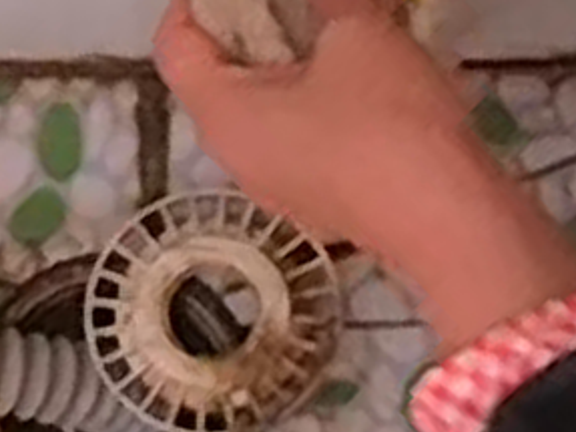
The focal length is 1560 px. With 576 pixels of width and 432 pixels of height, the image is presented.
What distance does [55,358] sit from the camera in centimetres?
66.0

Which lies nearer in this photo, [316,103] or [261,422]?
[316,103]

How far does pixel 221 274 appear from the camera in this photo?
67.7 centimetres

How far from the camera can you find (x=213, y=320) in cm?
69.6

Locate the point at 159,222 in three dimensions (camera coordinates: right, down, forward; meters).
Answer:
(-0.057, 0.003, 0.691)

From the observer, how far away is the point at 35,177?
2.291 feet

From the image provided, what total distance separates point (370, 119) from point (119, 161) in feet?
0.996

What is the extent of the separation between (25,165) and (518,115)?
22.3 centimetres

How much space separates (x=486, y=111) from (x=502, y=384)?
32.6cm

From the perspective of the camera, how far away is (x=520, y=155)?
706 mm

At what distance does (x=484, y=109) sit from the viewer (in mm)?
707

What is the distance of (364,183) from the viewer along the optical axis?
42.9cm

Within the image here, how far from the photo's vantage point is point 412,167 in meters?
0.421

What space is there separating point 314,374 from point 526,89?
161mm

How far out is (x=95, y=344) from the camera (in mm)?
666

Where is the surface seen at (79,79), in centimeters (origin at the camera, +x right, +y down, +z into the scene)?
(-9.6, -6.3, 71.3)

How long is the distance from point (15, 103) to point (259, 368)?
0.170m

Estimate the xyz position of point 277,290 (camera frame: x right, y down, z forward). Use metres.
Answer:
(-0.004, 0.032, 0.671)

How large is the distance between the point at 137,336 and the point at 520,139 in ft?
0.634
